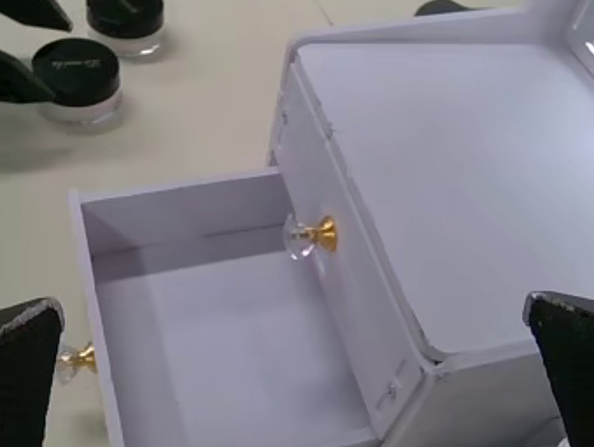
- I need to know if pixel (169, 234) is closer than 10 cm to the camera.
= no
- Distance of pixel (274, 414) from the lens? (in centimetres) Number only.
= 30.3
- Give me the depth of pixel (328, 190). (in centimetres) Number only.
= 26.0
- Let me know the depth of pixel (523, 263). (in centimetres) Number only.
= 22.7
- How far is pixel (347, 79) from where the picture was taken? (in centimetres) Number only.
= 27.8
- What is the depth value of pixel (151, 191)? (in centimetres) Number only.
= 30.6
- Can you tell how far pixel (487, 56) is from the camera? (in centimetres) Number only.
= 30.8
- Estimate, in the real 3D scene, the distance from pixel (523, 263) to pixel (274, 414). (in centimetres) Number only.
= 13.3
